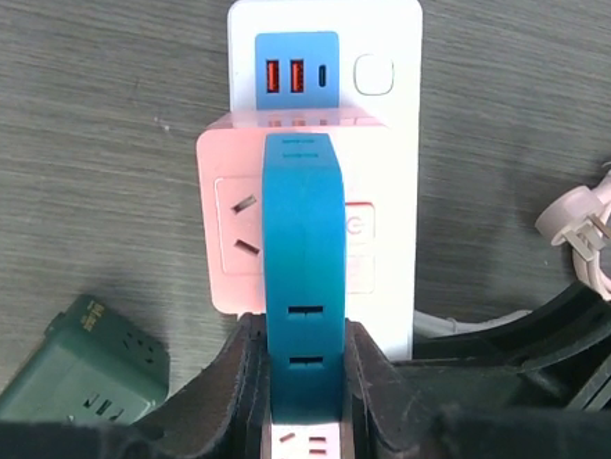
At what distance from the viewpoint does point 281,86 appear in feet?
0.668

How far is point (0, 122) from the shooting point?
10.36 inches

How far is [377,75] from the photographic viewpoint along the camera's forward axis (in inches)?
8.15

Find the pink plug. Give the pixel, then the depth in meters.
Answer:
(237,225), 0.175 meters

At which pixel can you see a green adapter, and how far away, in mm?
(83,377), 232 mm

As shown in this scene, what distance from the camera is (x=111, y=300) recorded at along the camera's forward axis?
0.285 metres

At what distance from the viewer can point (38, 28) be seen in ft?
0.858

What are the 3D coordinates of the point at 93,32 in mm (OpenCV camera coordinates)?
(-101, -93, 267)

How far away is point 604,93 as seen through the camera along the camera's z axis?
0.330 metres

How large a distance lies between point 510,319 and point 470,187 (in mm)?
82

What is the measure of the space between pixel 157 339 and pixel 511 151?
9.07 inches

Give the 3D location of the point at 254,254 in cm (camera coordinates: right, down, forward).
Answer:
(-1.7, 0.8, 17.8)

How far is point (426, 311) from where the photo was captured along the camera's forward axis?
32.5cm

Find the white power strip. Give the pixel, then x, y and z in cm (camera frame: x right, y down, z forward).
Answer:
[327, 14], at (0.8, -7.8, 20.2)

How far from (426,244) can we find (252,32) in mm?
170

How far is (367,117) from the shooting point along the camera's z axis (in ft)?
0.615

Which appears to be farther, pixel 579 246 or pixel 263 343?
pixel 579 246

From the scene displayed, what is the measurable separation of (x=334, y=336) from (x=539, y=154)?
9.97 inches

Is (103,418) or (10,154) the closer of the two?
(103,418)

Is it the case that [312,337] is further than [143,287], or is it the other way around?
[143,287]
